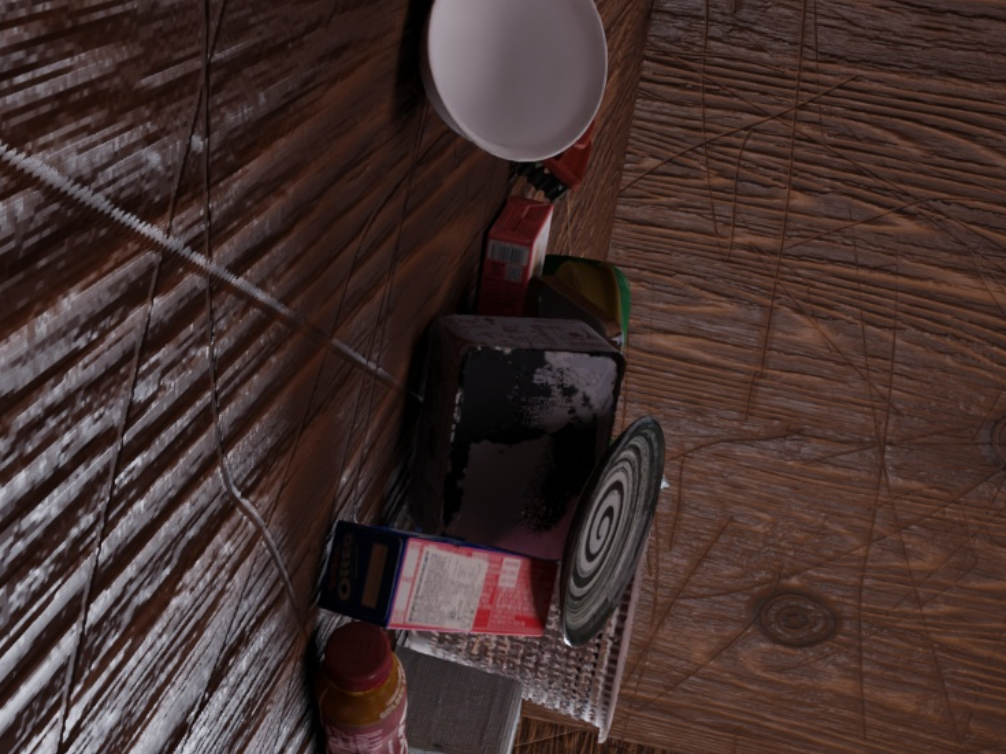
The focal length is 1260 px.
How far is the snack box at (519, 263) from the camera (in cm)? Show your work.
Opposite edges: (523, 197), (502, 316)
Physical size across the line of sight ~ 11.1 cm
Apparent size = sqrt((523 - 502)**2 + (316 - 197)**2) = 121 px
Distance from the camera = focal length * physical size / apparent size = 1260 * 11.1 / 121 = 115.6 cm
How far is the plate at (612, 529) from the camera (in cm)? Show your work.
Opposite edges: (647, 417), (571, 645)
Physical size across the line of sight ~ 17.8 cm
Apparent size = sqrt((647 - 571)**2 + (645 - 417)**2) = 240 px
Distance from the camera = focal length * physical size / apparent size = 1260 * 17.8 / 240 = 93.5 cm
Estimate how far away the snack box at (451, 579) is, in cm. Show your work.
Opposite edges: (323, 567), (550, 607)
Physical size across the line of sight ~ 15.0 cm
Apparent size = sqrt((550 - 323)**2 + (607 - 567)**2) = 230 px
Distance from the camera = focal length * physical size / apparent size = 1260 * 15.0 / 230 = 82.2 cm
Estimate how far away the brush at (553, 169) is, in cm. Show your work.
Opposite edges: (513, 174), (597, 125)
Physical size across the line of sight ~ 9.2 cm
Apparent size = sqrt((597 - 513)**2 + (174 - 125)**2) = 97 px
Distance from the camera = focal length * physical size / apparent size = 1260 * 9.2 / 97 = 119.5 cm
